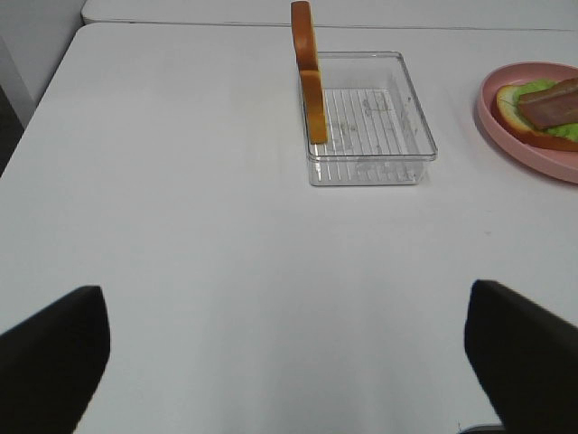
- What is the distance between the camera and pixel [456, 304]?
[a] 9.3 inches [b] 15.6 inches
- [b] 15.6 inches
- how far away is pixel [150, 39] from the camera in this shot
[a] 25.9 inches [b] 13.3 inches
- [a] 25.9 inches
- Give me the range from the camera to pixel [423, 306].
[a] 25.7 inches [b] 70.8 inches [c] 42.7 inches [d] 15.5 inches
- [d] 15.5 inches
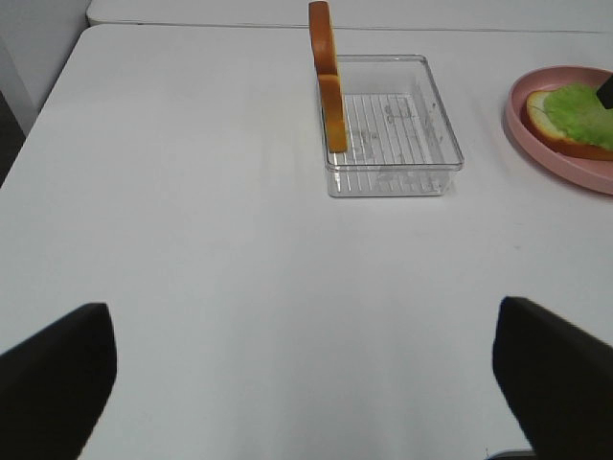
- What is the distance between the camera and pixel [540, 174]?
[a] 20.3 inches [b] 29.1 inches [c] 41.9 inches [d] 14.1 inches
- [a] 20.3 inches
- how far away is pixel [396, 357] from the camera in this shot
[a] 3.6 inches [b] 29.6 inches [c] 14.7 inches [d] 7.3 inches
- [c] 14.7 inches
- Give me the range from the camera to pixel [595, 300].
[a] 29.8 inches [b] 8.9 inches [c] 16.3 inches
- [c] 16.3 inches
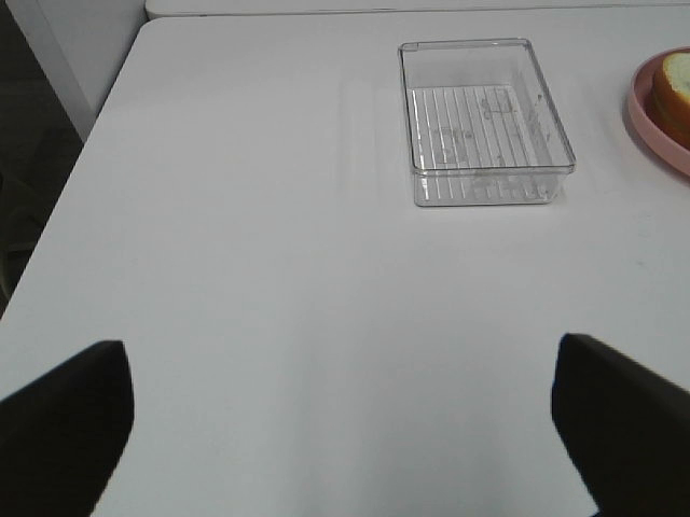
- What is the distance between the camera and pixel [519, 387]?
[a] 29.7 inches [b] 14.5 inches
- [b] 14.5 inches
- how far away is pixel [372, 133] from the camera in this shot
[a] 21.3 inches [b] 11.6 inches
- [a] 21.3 inches
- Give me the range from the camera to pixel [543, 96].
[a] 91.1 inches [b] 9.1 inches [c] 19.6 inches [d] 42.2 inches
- [c] 19.6 inches
